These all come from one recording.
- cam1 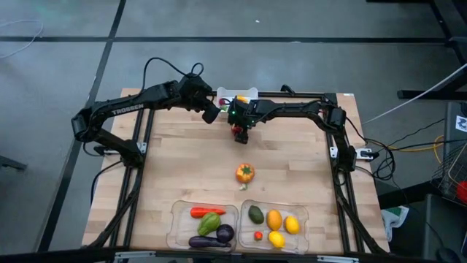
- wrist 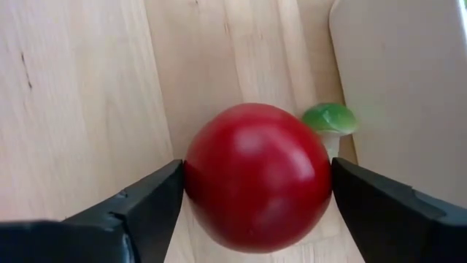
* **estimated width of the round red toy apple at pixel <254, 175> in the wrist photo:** 5.6cm
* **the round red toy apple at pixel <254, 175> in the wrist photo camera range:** 8.6cm
